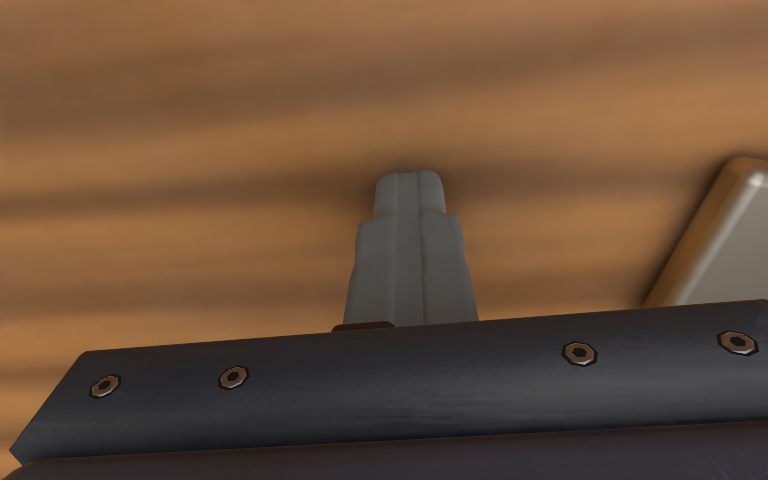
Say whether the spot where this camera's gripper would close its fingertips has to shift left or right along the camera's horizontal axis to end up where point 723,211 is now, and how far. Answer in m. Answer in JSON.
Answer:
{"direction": "right", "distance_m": 0.093}

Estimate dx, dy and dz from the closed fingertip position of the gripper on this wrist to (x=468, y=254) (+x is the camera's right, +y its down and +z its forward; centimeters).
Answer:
(2.1, 1.9, 1.1)

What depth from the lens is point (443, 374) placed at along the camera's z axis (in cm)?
6.9

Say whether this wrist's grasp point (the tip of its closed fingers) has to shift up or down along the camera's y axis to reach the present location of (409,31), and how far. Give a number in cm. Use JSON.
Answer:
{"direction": "up", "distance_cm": 4.4}

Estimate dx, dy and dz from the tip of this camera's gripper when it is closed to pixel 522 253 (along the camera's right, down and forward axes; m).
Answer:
(0.040, 0.018, 0.010)

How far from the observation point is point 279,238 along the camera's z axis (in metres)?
0.173

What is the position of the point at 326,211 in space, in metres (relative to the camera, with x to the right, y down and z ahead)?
(-0.019, -0.010, 0.167)

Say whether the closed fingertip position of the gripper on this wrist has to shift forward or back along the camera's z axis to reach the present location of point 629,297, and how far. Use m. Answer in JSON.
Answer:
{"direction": "forward", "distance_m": 0.020}

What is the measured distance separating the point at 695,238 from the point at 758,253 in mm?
18

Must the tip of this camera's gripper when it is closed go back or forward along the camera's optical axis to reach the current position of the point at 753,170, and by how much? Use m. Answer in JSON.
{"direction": "back", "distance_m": 0.022}

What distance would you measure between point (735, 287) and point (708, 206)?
30 millimetres

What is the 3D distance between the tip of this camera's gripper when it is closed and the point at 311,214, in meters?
0.034

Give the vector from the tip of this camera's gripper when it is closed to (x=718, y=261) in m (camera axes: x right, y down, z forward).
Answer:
(0.096, 0.020, -0.008)

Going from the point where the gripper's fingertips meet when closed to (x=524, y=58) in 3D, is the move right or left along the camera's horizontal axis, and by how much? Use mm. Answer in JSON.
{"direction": "right", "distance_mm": 30}

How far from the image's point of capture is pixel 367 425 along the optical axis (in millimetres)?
64

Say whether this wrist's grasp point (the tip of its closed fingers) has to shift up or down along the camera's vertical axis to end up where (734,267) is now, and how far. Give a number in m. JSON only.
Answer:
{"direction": "down", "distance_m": 0.022}

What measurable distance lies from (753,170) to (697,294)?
4.3 cm

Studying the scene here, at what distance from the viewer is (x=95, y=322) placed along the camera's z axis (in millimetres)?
198

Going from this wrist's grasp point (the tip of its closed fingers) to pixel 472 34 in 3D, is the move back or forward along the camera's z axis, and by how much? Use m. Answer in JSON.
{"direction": "back", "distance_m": 0.028}

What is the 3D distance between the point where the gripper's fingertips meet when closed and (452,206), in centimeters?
1.4
